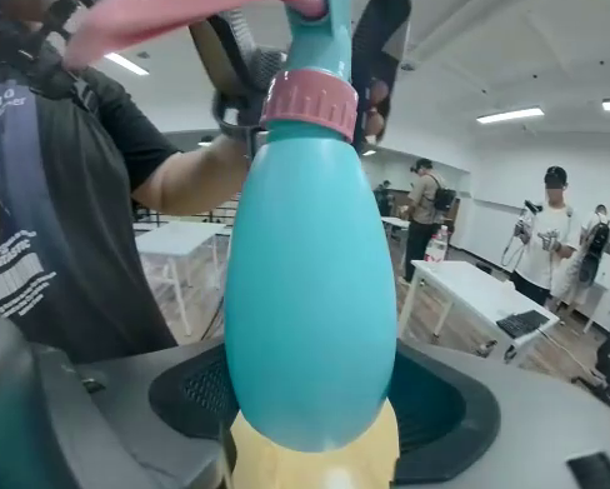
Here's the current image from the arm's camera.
How far off is the spot at pixel 486,310 from whoever took this picture? Use m. Number only. Answer: 0.71
distance camera the spot at pixel 465,209
Use m. Number only. Answer: 4.51
need distance the spot at pixel 195,319 to the spot at pixel 419,148
Use m. Number only. Answer: 5.38
